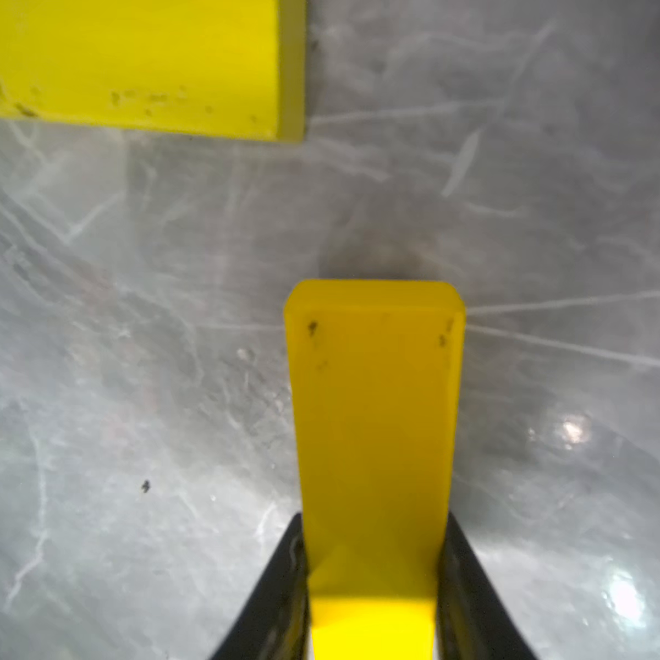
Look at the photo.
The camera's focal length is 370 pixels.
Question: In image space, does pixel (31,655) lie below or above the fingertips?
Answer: below

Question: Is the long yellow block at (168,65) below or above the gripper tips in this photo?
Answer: above

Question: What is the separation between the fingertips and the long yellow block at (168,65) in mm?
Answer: 100 millimetres

